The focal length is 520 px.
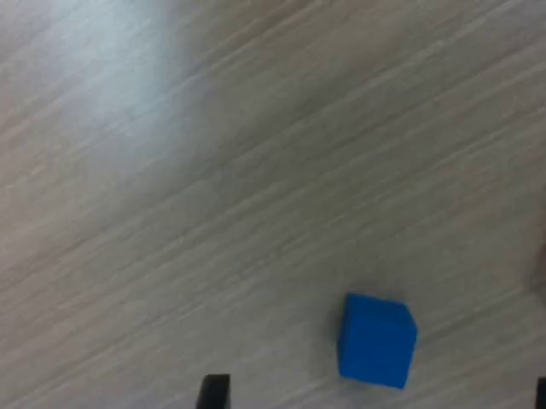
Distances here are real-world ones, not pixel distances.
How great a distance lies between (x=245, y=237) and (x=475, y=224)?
3.71 inches

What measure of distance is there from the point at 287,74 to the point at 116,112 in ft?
0.235

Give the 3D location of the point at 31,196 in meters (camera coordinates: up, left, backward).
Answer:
(0.004, 0.103, -0.224)

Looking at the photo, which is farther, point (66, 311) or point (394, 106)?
point (66, 311)

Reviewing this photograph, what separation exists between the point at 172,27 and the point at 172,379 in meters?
0.151

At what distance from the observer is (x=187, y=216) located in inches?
8.70

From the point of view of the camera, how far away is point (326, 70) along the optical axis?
0.207 metres

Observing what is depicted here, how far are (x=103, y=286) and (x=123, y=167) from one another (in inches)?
2.11

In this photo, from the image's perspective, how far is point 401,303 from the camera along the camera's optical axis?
0.722ft

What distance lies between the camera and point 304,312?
22.4 centimetres

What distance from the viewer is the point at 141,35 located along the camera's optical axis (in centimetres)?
21.0

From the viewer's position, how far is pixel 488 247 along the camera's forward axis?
214mm

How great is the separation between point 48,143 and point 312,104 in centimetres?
11.1

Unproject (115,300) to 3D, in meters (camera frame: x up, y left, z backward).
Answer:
(-0.041, 0.069, -0.230)

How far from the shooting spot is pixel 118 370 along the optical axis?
0.235m

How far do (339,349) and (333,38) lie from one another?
0.125 metres

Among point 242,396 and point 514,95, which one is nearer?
point 514,95

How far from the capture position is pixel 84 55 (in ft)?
0.698

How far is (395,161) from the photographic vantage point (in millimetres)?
211

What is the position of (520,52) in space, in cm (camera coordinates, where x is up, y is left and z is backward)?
(5.9, -9.5, -20.1)
